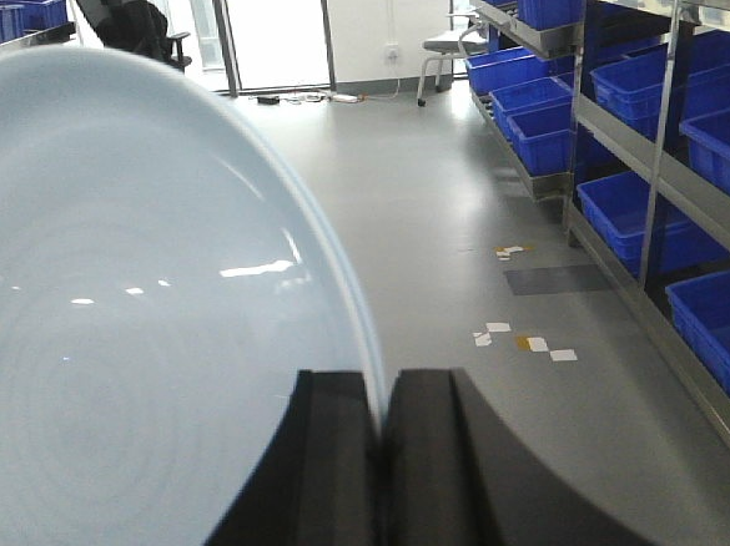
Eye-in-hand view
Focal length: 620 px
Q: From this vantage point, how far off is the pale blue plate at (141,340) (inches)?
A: 6.1 inches
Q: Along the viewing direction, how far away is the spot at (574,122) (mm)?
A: 2148 millimeters
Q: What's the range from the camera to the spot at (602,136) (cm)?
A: 188.6 centimeters
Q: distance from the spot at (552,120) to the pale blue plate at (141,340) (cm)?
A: 266.7 centimeters
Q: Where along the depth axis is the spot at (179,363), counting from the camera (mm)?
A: 154 millimeters
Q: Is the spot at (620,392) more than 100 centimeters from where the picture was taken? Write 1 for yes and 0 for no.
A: 1
